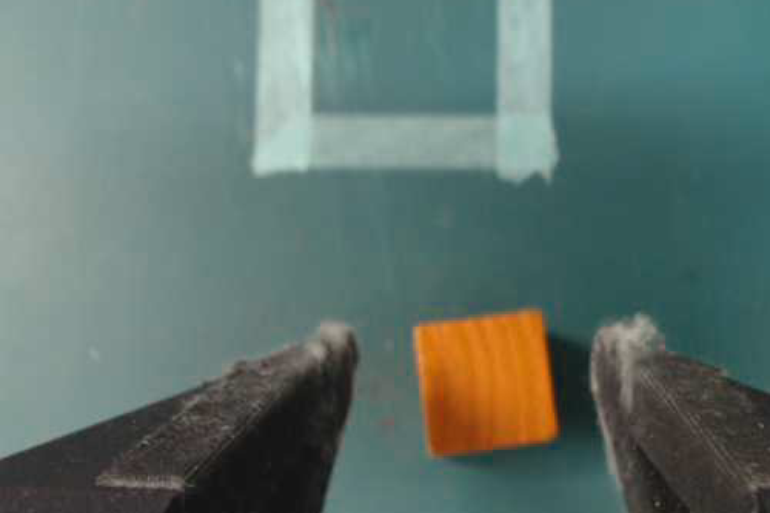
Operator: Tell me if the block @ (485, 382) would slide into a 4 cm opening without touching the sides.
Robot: Yes.
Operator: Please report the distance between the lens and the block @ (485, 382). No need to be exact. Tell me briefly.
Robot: In this image, the depth of the block @ (485, 382) is roughly 19 cm.
